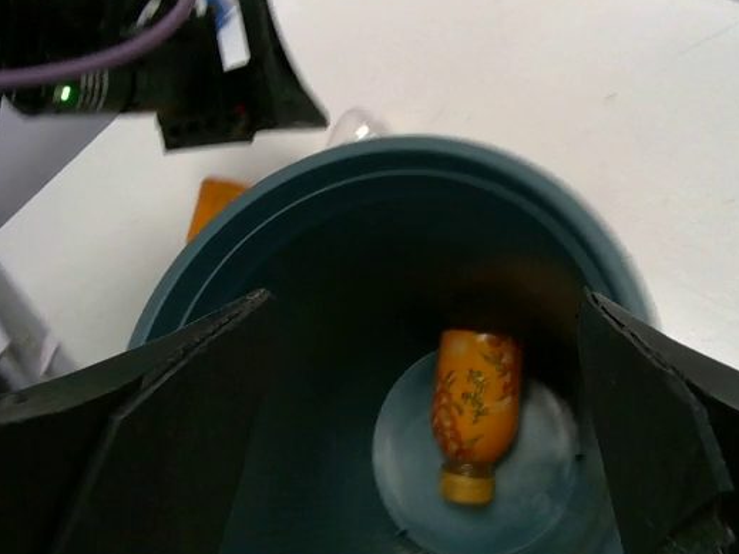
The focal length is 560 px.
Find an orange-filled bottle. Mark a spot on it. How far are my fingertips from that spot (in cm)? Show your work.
Where the fingertips would meet: pixel (426, 304), depth ≈ 14.9 cm
Orange-filled bottle: pixel (480, 365), depth ≈ 39.0 cm
Forward = object depth - fingertip depth = 39.0 - 14.9 = 24.1 cm
Right of the fingertips ≈ 2.7 cm
Down from the fingertips ≈ 6.9 cm
Total distance = √(forward² + right² + down²) = √(24.1² + 2.7² + 6.9²) = 25.2 cm
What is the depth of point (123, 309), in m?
0.565
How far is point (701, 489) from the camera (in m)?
0.078
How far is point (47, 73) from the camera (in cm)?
28.2
